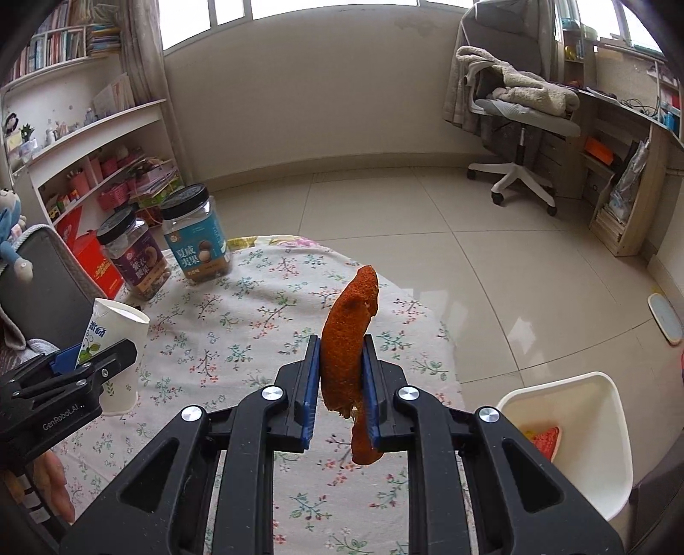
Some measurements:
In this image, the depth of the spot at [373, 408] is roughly 2.9 inches.
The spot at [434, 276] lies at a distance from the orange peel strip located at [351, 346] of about 28.5 inches.
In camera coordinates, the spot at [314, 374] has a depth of 3.5 inches.
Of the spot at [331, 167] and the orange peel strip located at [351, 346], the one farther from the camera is the spot at [331, 167].
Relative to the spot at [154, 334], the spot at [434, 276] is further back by 16.5 inches.
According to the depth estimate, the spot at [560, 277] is 27.3 inches from the camera.
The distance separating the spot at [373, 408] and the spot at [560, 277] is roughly 38.7 inches.
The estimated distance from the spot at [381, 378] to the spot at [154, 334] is 16.7 inches.
